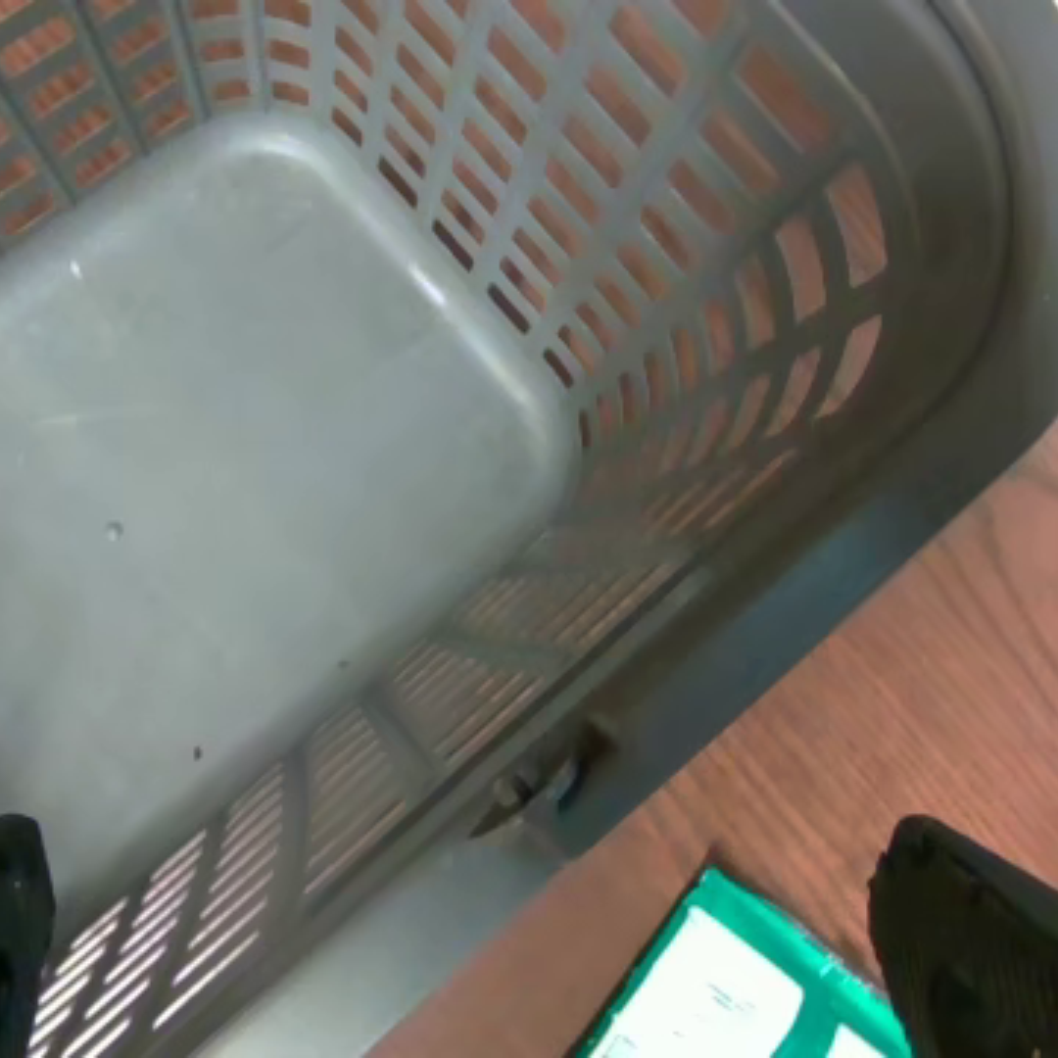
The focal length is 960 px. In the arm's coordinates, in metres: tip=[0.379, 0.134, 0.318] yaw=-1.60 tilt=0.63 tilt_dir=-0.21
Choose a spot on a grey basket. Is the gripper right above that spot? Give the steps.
Grey basket: at (201, 515)
Spot straight below the gripper: (357, 730)
Gap right in the picture ≈ -0.069 m
Gap up in the picture ≈ 0.090 m
Picture right, in the arm's axes = (cos(yaw), sin(yaw)) = (cos(-1.60), sin(-1.60)) = (-0.029, -1.000)
Picture up, in the arm's axes = (-sin(yaw), cos(yaw)) = (1.000, -0.029)
Move = gap right × picture right + gap up × picture up = -0.069 × (-0.029, -1.000) + 0.090 × (1.000, -0.029) = (0.092, 0.066) m
Target = tip + move = (0.379, 0.134) + (0.092, 0.066) = (0.471, 0.200) m
Distance to move = √(0.092² + 0.066²) = 0.113 m
Lined up (within 0.02 m)? 0.113 ≥ 0.02, so no
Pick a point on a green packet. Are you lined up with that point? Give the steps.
Green packet: at (736, 988)
Spot straight below the gripper: (357, 730)
Gap right in the picture ≈ 0.164 m
Gap up in the picture ≈ -0.109 m
Picture right, in the arm's axes = (cos(yaw), sin(yaw)) = (cos(-1.60), sin(-1.60)) = (-0.029, -1.000)
Picture up, in the arm's axes = (-sin(yaw), cos(yaw)) = (1.000, -0.029)
Move = gap right × picture right + gap up × picture up = 0.164 × (-0.029, -1.000) + (-0.109) × (1.000, -0.029) = (-0.114, -0.161) m
Target = tip + move = (0.379, 0.134) + (-0.114, -0.161) = (0.265, -0.027) m
Distance to move = √((-0.114)² + (-0.161)²) = 0.197 m
Lined up (within 0.02 m)? 0.197 ≥ 0.02, so no
